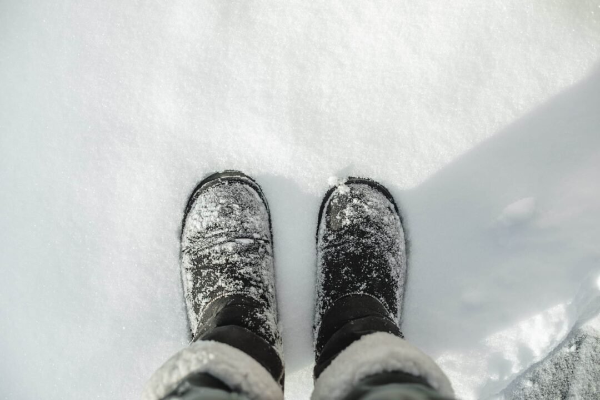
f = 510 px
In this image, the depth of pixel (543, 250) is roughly 59.6cm.
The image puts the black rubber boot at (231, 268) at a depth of 57.4cm.
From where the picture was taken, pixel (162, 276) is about 60.6cm away.
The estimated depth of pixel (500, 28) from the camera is 60.0cm.
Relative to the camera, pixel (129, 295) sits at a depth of 60.3cm.
